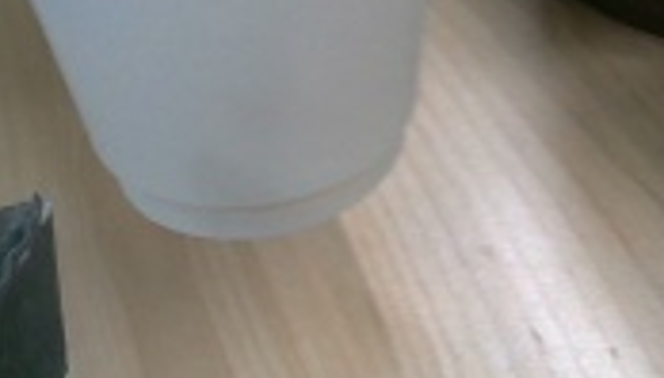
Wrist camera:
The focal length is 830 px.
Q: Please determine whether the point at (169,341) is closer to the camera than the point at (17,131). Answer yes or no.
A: yes
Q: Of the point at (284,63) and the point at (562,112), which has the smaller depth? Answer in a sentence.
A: The point at (284,63) is closest.
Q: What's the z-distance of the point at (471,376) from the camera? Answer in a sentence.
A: The depth is 19.2 cm.
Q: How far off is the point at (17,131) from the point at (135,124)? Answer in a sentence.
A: It's about 14.1 cm.
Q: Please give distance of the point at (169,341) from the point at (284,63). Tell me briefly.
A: 11.1 cm or so.
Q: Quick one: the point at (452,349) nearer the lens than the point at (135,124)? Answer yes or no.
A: no
